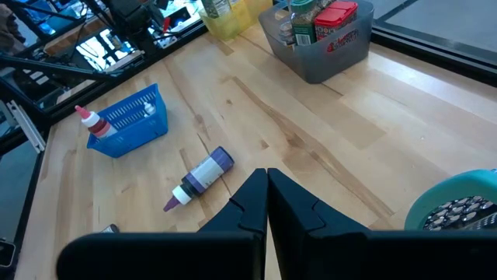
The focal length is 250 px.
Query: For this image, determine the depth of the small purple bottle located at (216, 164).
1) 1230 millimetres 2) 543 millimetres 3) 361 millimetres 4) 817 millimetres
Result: 3)
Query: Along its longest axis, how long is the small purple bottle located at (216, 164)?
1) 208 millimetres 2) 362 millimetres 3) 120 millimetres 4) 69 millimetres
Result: 3)
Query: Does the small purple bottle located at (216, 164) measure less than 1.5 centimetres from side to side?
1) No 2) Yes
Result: 1)
